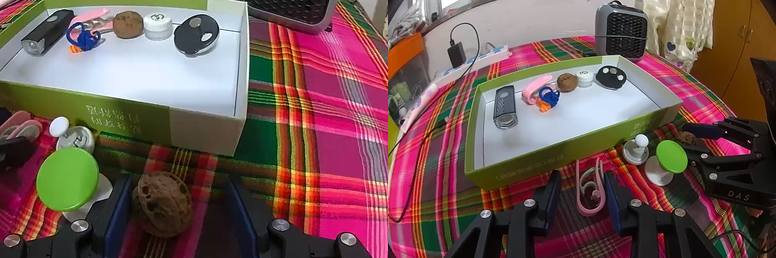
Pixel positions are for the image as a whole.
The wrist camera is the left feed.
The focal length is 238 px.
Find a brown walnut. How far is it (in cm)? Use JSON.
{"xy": [163, 203], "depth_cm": 9.6}
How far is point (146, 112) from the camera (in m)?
0.120
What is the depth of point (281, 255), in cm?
6.3
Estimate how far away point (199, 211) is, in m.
0.116
